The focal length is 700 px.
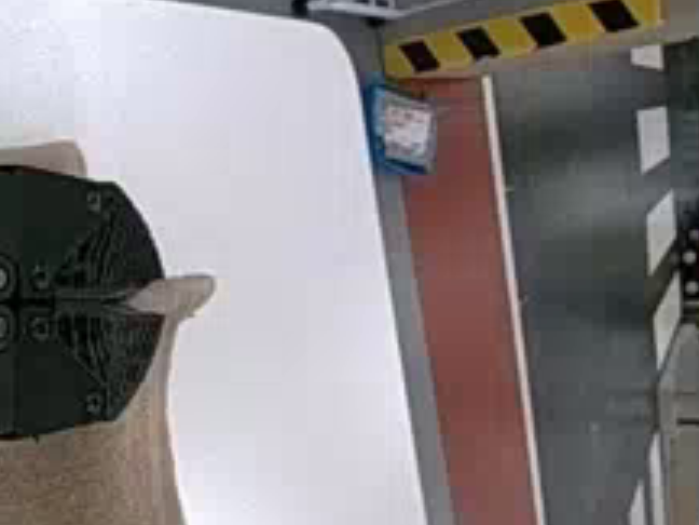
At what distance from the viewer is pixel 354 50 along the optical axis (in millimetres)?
2042

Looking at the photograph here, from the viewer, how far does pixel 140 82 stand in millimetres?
316

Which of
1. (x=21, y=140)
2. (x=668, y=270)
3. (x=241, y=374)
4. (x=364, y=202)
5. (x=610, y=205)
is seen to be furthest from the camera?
(x=668, y=270)

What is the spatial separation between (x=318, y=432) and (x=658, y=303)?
6.89 metres

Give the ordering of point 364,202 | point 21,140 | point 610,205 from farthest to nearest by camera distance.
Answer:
point 610,205 → point 364,202 → point 21,140

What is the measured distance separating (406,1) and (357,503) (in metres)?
1.88

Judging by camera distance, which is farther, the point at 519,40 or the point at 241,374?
the point at 519,40

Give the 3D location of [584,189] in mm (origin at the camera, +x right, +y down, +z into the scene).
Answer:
(1491, -459, 4378)

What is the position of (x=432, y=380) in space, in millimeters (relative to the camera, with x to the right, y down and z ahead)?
(285, 405, 2367)

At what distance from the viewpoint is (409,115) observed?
6.673 ft

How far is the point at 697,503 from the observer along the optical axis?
7643 mm

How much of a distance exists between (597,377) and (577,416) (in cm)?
54.1

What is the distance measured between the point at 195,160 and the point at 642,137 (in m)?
6.71

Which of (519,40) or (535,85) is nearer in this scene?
(519,40)

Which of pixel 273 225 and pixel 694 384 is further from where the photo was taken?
pixel 694 384

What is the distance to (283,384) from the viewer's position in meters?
0.38

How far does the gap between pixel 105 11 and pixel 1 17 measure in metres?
0.05

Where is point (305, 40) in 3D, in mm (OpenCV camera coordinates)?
(-24, -129, 418)

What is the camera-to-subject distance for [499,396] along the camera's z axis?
2.91 m

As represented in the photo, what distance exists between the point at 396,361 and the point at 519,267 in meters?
2.86

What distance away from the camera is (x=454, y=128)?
8.744 ft

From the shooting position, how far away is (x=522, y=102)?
3.45m

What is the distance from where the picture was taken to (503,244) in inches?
119.63
